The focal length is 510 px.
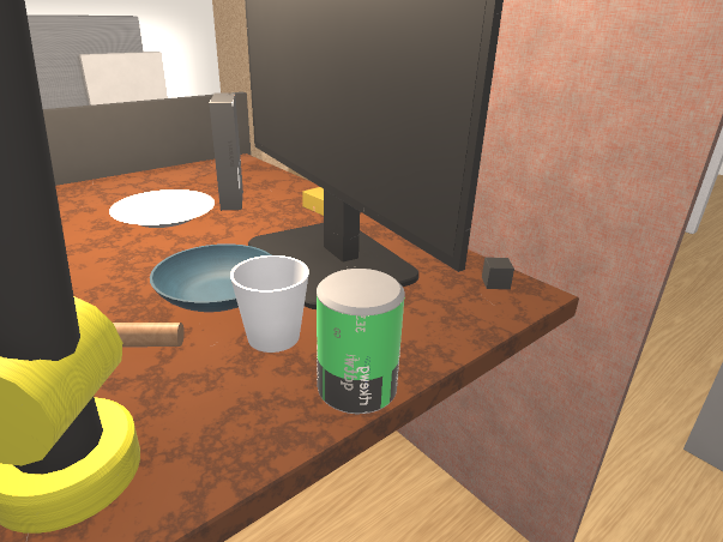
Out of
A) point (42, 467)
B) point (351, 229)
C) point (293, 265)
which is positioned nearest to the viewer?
point (42, 467)

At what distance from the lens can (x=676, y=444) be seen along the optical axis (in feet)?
5.054

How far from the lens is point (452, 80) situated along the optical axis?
419 mm

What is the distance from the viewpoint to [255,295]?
477 millimetres

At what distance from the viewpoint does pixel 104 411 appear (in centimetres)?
39.0

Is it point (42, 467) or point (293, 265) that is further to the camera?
point (293, 265)

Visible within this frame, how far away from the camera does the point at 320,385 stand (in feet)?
1.480

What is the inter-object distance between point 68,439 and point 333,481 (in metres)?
1.142

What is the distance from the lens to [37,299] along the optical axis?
0.286 m

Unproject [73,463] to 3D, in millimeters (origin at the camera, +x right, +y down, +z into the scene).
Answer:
(-197, 132, 345)

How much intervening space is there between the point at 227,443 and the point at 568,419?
0.848m

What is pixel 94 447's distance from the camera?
358 millimetres

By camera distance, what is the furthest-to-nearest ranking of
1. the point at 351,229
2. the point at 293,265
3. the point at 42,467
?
the point at 351,229 > the point at 293,265 > the point at 42,467

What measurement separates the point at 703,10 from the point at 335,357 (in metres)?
0.696

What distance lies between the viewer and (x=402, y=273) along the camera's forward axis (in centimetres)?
66.1

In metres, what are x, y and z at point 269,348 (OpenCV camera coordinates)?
(-0.094, 0.079, 0.517)

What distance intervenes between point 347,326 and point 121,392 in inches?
8.90

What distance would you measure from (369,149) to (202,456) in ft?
1.125

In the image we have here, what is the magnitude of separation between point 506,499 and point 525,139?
0.869m

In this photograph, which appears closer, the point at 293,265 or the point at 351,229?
the point at 293,265

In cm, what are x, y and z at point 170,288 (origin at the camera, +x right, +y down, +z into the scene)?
(-22.8, 2.1, 60.4)

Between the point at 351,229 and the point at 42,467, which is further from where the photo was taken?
the point at 351,229

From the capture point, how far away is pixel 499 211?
3.393 feet
